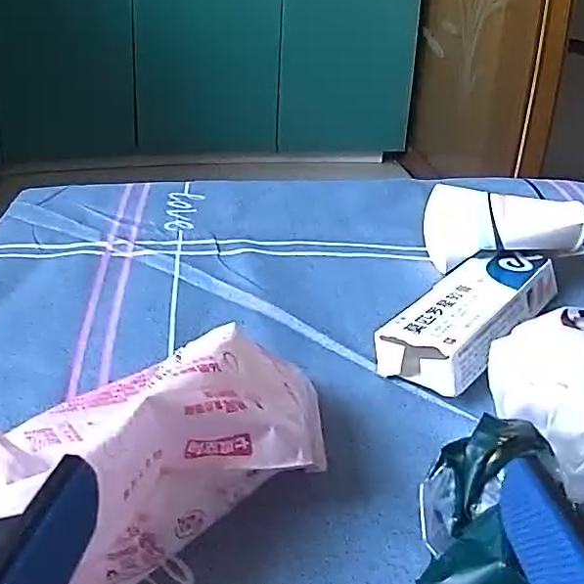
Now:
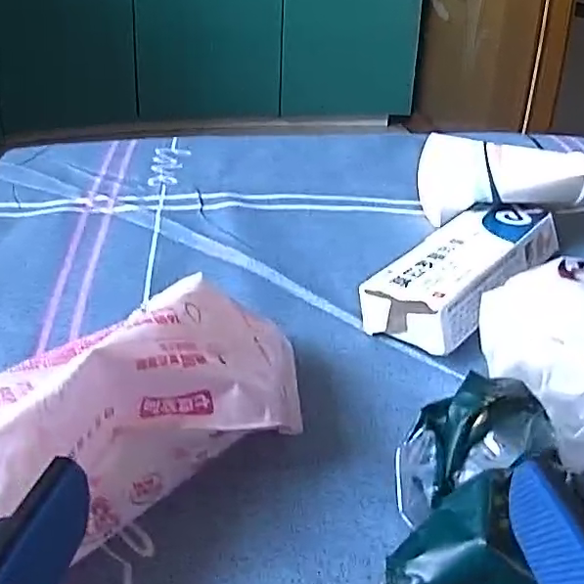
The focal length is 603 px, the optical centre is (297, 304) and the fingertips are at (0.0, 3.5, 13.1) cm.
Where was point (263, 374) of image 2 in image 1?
[294, 417]
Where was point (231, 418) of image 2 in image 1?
[267, 458]
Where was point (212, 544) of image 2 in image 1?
[250, 574]
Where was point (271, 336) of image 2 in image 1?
[297, 380]
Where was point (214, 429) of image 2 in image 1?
[251, 469]
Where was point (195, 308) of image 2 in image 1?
[231, 356]
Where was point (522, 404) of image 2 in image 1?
[531, 443]
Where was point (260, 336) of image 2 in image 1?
[289, 381]
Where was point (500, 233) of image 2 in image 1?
[503, 279]
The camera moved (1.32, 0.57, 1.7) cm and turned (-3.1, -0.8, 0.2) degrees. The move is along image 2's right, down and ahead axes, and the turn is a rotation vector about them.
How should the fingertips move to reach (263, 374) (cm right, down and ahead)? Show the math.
Match in image 1: (294, 417)
Lens distortion: small
Without the rotation = (294, 417) rotated by (3.1, 0.8, -0.2) degrees = (303, 384)
Parallax in x = 303 - 263 = 40 px
Pixels from centre = 303 - 297 = 6 px
Depth = (focal length * move right - pixels from centre * move ahead) / parallax = (603 * 1.32 - 6 * 1.7) / 40 = (795.96 - 10.2) / 40 = 785.76 / 40 = 19.6 cm
Right of the camera = (x - centre x) * depth / focal length = (263 - 297) * 19.6 / 603 = -1.1 cm
Down from the camera = (y - centre y) * depth / focal length = (374 - 304) * 19.6 / 603 = 2.3 cm
Offset = (right, down, depth) - fingertips = (-1.1, 2.3, 19.6) - (0.0, 3.5, 13.1) = (-1.1, -1.2, 6.5) cm
Is that point where the fingertips would close? no
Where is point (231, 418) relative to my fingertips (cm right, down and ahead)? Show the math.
Match in image 1: (267, 458)
Lens distortion: small
Without the rotation = (267, 458) rotated by (3.1, 0.8, -0.2) degrees = (276, 424)
Parallax in x = 276 - 231 = 45 px
Pixels from centre = 276 - 297 = -21 px
Depth = (focal length * move right - pixels from centre * move ahead) / parallax = (603 * 1.32 - (-21) * 1.7) / 45 = (795.96 - (-35.7)) / 45 = 831.66 / 45 = 18.5 cm
Right of the camera = (x - centre x) * depth / focal length = (231 - 297) * 18.5 / 603 = -2.0 cm
Down from the camera = (y - centre y) * depth / focal length = (418 - 304) * 18.5 / 603 = 3.5 cm
Offset = (right, down, depth) - fingertips = (-2.0, 3.5, 18.5) - (0.0, 3.5, 13.1) = (-2.0, 0.0, 5.4) cm
Is that point where the fingertips would close? no
